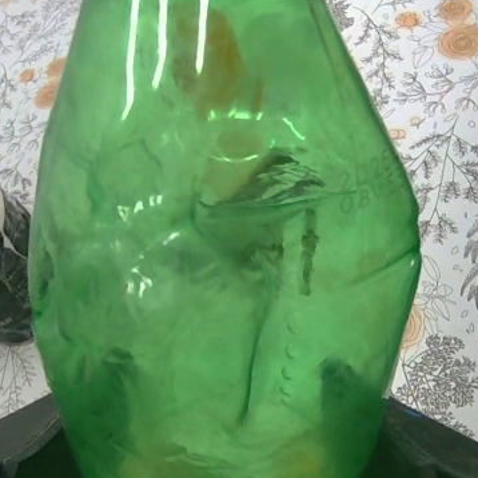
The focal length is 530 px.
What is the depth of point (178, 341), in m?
0.064
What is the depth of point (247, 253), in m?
0.065
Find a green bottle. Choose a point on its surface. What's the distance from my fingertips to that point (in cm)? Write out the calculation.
Where the fingertips would meet: pixel (225, 370), depth ≈ 14.9 cm
Green bottle: pixel (227, 262), depth ≈ 6.5 cm
Forward = object depth - fingertip depth = 6.5 - 14.9 = -8.4 cm
Right of the fingertips ≈ 0.1 cm
Down from the fingertips ≈ -2.3 cm
Total distance = sqrt(forward^2 + right^2 + down^2) = sqrt((-8.4)^2 + 0.1^2 + (-2.3)^2) = 8.7 cm
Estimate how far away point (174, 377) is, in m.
0.065
